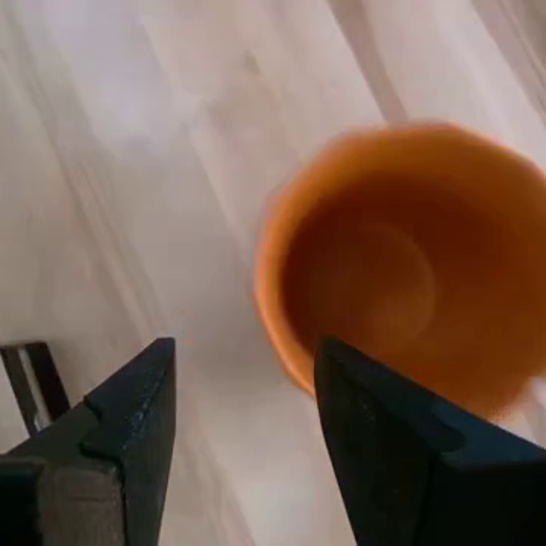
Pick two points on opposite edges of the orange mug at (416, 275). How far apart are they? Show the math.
Real size ≈ 8.4 cm
Edge pixels: (295, 181), (544, 374)
Apparent size = √((544 − 295)² + (374 − 181)²) = 315 px
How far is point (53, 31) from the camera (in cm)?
26.0
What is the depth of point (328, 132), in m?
0.235
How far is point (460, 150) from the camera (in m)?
0.140
